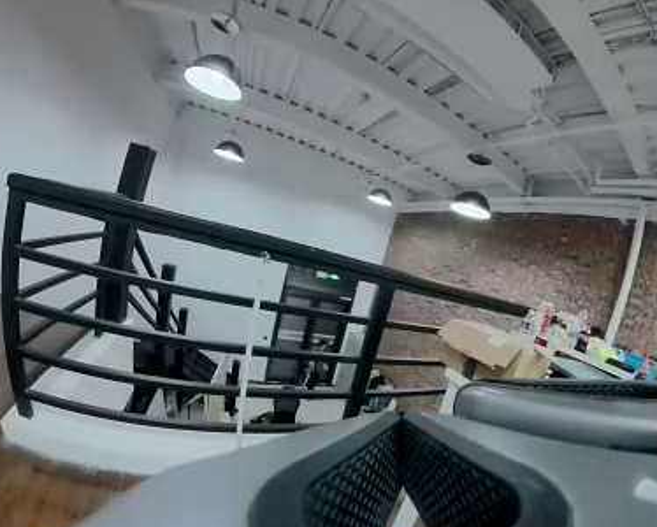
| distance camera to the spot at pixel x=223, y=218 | 560.3 cm |
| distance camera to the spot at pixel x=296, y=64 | 295.0 cm |
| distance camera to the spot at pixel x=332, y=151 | 583.5 cm |
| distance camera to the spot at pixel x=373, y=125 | 394.9 cm |
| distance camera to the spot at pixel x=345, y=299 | 690.2 cm |
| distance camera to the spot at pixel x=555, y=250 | 271.1 cm |
